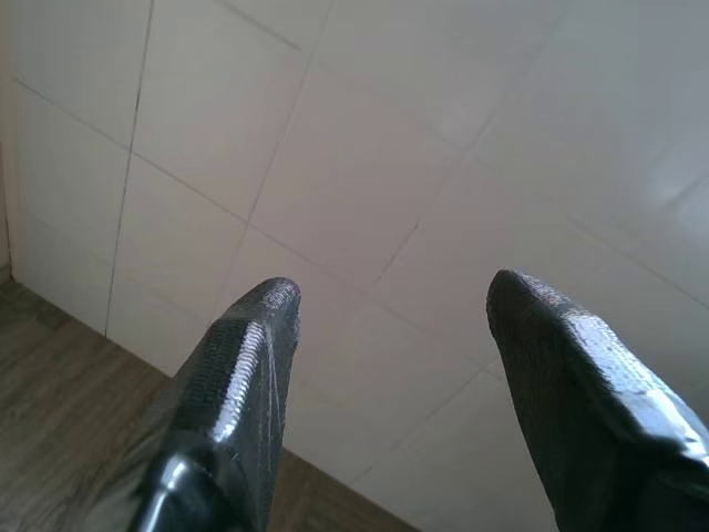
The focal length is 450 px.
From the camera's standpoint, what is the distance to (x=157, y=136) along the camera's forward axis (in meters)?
0.599

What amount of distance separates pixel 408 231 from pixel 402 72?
0.181 metres

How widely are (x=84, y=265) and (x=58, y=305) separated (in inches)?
6.37

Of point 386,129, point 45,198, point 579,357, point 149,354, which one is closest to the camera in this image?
point 579,357

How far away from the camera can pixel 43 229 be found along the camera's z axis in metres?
0.815

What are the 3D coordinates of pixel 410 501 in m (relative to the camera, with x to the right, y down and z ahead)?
(0.109, 0.481, 0.884)

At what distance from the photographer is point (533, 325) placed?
0.078 m

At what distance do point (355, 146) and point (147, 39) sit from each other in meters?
0.276

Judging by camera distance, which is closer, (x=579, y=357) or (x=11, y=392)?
(x=579, y=357)

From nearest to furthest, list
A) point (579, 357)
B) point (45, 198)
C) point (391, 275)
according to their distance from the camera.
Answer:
point (579, 357)
point (391, 275)
point (45, 198)

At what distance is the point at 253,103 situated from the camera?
0.518m

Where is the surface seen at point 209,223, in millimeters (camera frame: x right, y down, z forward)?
(-212, -52, 657)

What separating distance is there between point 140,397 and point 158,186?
0.444 m

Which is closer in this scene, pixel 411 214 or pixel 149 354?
pixel 411 214

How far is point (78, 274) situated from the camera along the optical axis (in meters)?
0.854

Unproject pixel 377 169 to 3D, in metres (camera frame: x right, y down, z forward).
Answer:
(0.025, -0.102, 0.510)

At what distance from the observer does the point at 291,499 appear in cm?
84.0

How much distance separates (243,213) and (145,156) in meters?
0.161

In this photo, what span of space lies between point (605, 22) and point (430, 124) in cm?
16.9

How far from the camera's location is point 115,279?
32.47 inches

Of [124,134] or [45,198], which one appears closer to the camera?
[124,134]

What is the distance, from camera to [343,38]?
0.445 m

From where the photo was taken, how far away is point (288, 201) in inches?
22.85
